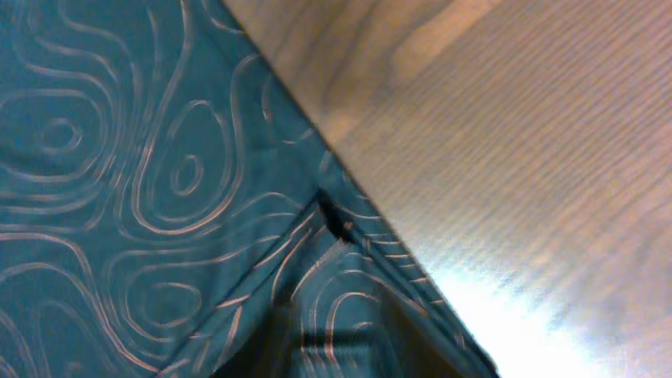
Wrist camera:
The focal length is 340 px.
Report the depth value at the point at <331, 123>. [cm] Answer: 19.1 centimeters
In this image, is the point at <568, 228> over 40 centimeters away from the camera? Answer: no
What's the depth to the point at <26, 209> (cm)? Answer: 23.1 centimeters
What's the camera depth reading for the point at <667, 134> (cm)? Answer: 16.5 centimeters
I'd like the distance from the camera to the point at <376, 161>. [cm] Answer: 19.0 centimeters
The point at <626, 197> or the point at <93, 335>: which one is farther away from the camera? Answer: the point at <93, 335>
